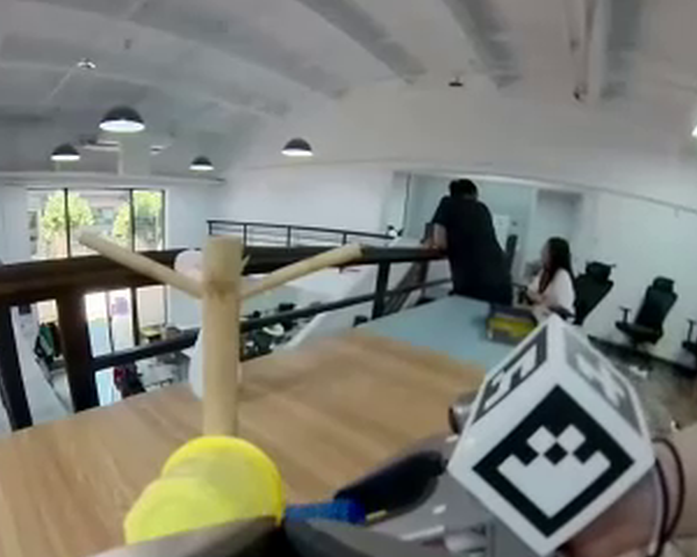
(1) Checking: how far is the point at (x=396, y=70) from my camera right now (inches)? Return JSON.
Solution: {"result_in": 201.1}
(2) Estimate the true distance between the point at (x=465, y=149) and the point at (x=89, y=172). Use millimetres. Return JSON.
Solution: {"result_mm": 6477}
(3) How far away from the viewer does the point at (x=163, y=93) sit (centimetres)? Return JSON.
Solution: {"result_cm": 536.8}
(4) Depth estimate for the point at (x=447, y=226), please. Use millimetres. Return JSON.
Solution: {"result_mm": 2515}
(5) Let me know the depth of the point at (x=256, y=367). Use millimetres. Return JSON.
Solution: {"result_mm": 797}
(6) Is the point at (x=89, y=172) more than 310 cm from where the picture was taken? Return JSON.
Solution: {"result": true}
